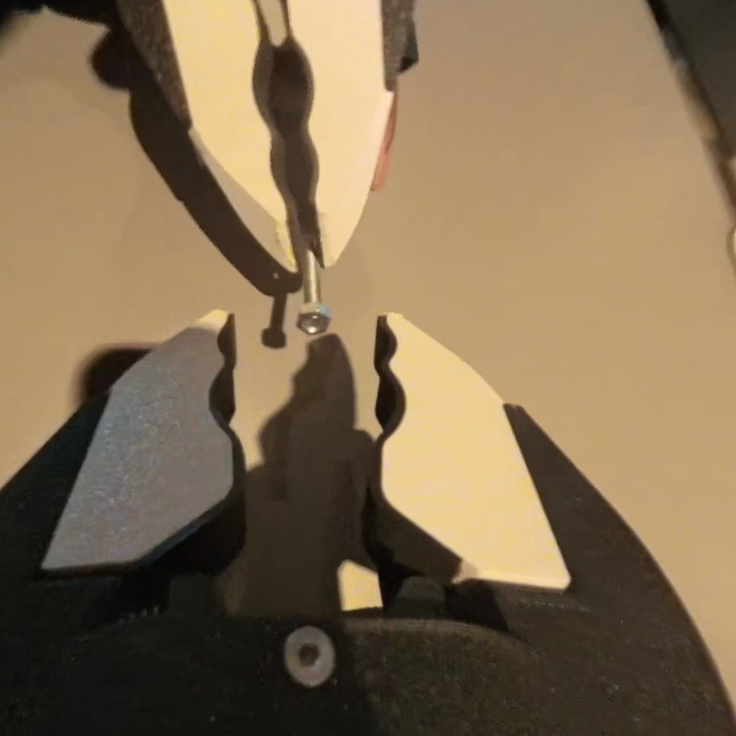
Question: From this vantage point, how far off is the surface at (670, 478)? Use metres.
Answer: about 0.23 m

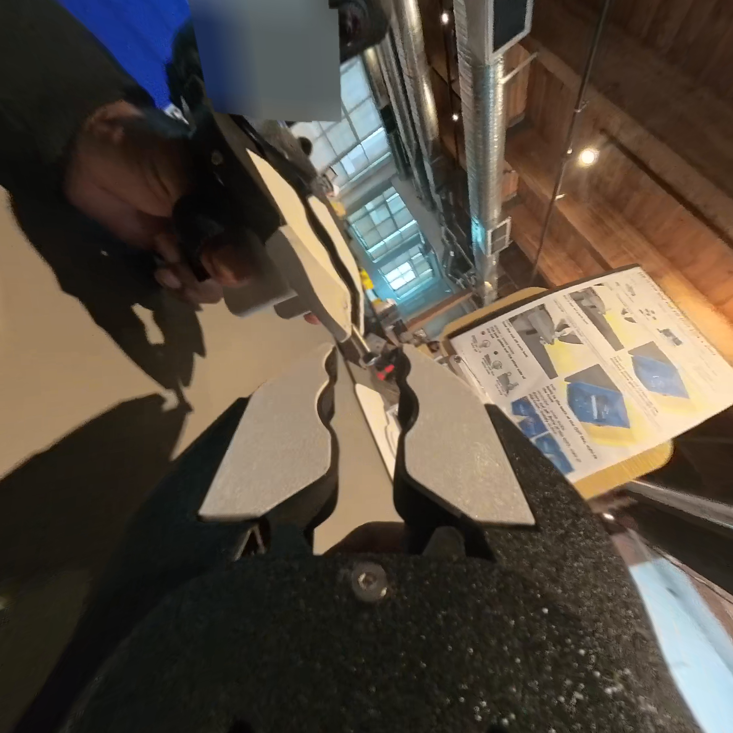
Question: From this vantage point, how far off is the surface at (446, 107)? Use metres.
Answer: about 4.60 m

